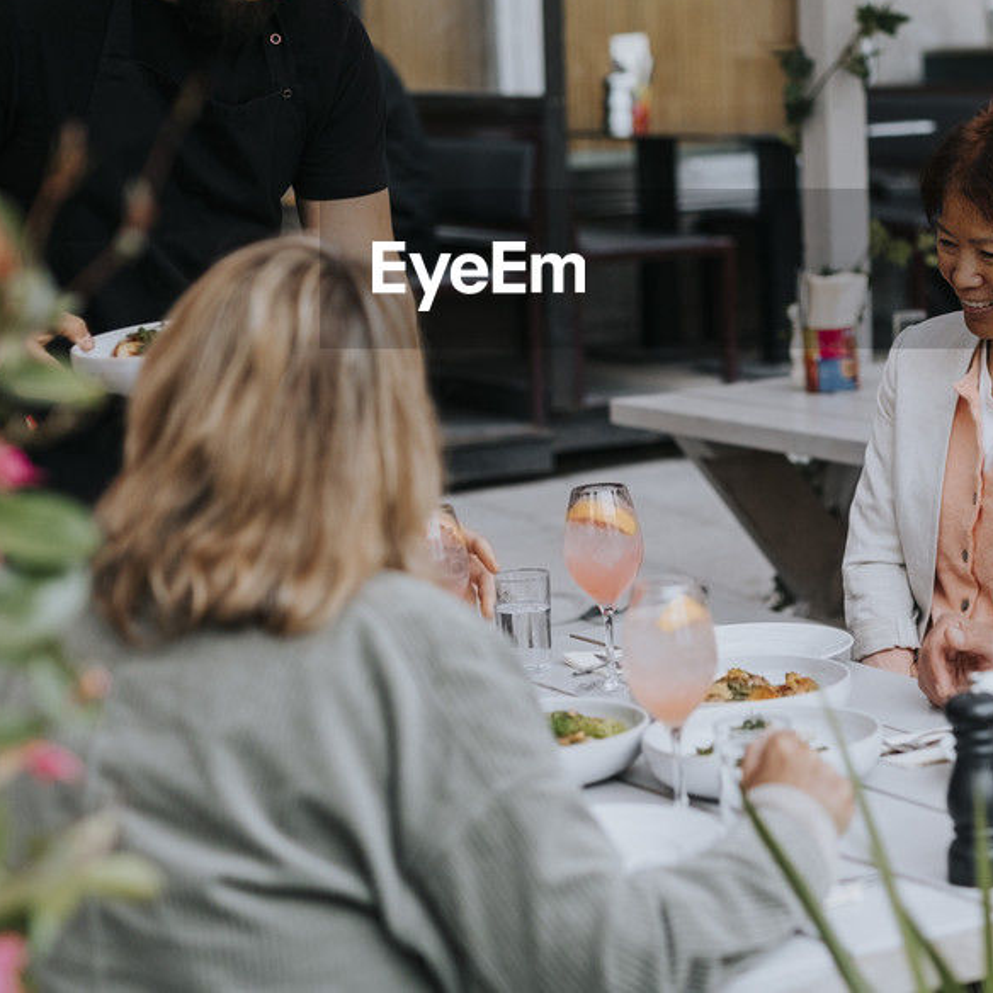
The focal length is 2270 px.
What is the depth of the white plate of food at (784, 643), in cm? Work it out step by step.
Edges: (717, 645), (853, 638)
Real size ≈ 14.6 cm
Size in the image = √((853 - 717)² + (645 - 638)²) = 136 px
Distance from the camera = focal length · real size / size in the image = 2270 · 14.6 / 136 = 243.7 cm
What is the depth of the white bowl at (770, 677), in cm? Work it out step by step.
Edges: (708, 688), (850, 689)
Real size ≈ 14.2 cm
Size in the image = √((850 - 708)² + (689 - 688)²) = 142 px
Distance from the camera = focal length · real size / size in the image = 2270 · 14.2 / 142 = 227.0 cm
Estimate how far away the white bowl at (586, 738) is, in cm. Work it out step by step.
Edges: (547, 716), (647, 717)
Real size ≈ 8.8 cm
Size in the image = √((647 - 547)² + (717 - 716)²) = 100 px
Distance from the camera = focal length · real size / size in the image = 2270 · 8.8 / 100 = 199.8 cm
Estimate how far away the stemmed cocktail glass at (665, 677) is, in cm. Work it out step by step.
Edges: (675, 575), (675, 800)
Real size ≈ 18.7 cm
Size in the image = 800 - 575 = 225 px
Distance from the camera = focal length · real size / size in the image = 2270 · 18.7 / 225 = 188.7 cm
